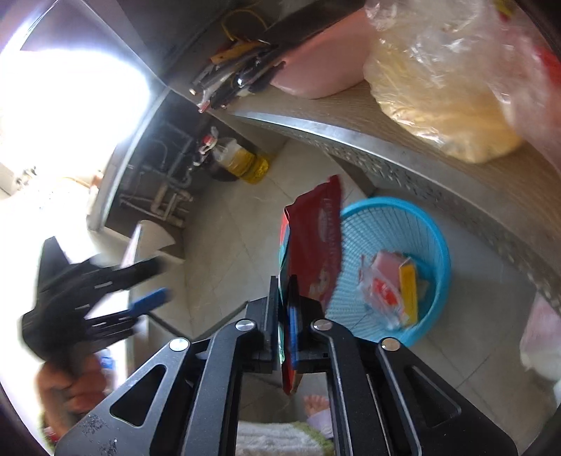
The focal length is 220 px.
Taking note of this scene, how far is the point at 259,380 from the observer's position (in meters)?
0.56

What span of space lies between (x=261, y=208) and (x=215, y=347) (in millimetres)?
893

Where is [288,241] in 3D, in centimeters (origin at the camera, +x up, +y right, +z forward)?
(-0.5, 0.1, 10.8)

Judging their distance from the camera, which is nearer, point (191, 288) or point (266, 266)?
point (266, 266)

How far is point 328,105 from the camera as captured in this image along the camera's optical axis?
0.797 ft

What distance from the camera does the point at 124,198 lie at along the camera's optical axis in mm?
1332

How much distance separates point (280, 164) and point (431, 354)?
0.93m

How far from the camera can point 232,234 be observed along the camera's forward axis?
3.366ft

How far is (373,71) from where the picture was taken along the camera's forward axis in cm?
16.7

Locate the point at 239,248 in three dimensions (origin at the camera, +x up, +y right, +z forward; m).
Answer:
(-0.076, -0.208, 0.933)

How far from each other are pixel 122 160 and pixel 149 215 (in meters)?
0.68

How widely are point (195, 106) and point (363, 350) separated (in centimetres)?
149.5

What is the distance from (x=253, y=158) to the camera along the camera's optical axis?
101.8 centimetres

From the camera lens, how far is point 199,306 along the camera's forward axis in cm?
99.2

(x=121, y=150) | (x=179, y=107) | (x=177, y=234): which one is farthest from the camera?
(x=177, y=234)

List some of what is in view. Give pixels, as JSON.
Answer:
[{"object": "red snack bag", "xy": [316, 246]}, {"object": "blue mesh basket", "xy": [435, 242]}]

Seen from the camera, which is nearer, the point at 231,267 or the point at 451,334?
the point at 451,334

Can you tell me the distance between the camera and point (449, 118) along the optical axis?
0.361 feet
